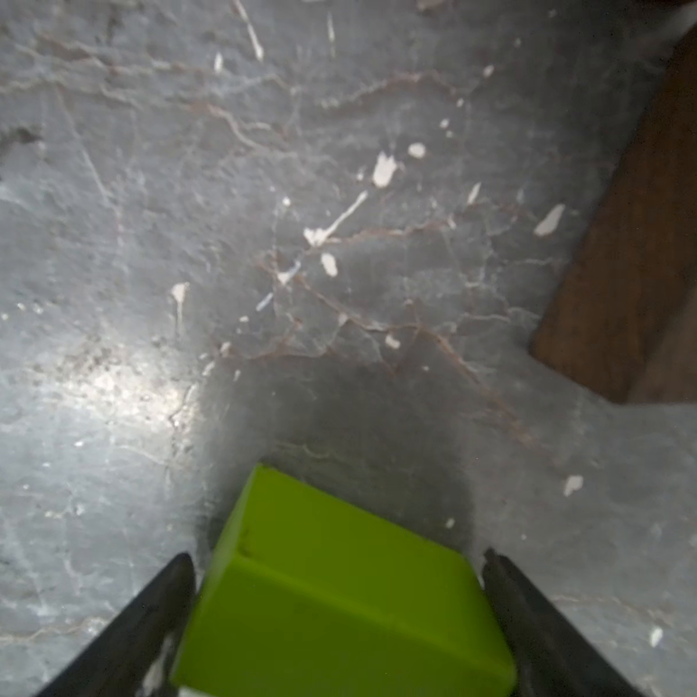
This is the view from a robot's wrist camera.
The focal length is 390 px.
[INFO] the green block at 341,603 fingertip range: 2.8 cm
